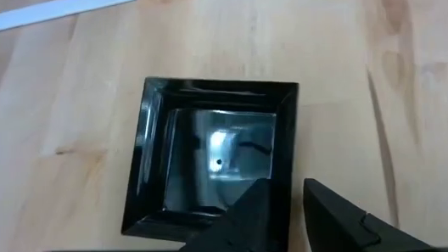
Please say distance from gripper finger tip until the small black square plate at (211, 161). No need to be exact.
36 mm.
